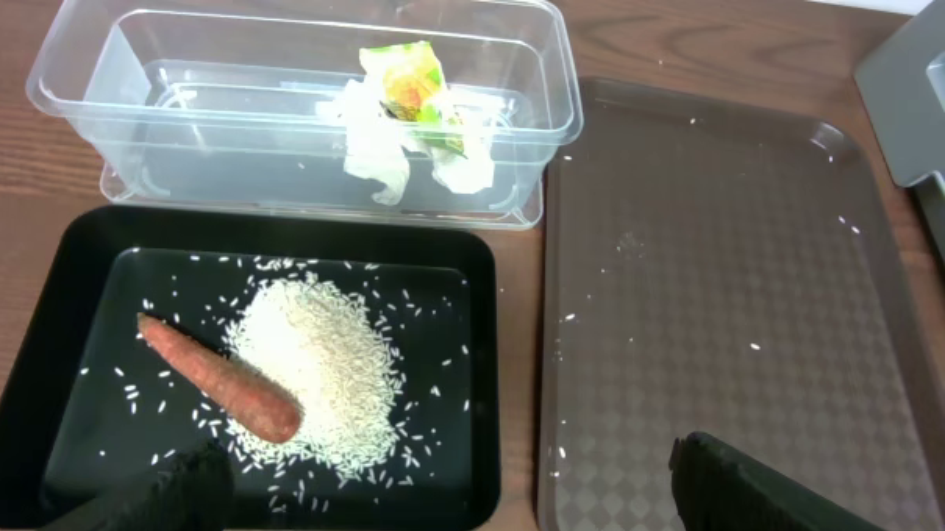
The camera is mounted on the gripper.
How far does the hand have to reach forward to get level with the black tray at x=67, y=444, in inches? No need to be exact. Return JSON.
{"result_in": 6}
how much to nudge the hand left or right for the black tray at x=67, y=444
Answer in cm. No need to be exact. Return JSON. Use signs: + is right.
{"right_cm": -23}
